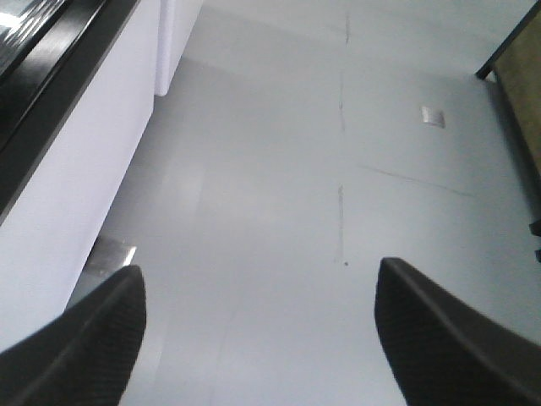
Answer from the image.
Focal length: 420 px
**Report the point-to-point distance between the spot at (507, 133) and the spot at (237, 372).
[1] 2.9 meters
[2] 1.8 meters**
2

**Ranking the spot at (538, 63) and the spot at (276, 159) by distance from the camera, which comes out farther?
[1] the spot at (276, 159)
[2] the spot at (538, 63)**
2

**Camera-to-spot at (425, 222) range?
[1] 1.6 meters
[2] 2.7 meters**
1

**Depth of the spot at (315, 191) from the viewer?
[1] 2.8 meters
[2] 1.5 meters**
2

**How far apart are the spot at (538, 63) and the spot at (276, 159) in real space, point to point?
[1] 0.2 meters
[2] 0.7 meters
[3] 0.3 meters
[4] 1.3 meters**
4

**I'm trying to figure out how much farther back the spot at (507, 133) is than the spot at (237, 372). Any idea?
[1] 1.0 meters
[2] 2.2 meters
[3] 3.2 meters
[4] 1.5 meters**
1

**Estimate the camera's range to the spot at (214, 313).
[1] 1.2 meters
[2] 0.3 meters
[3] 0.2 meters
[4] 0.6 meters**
1

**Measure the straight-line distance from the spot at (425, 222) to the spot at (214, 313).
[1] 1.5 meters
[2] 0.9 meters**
2

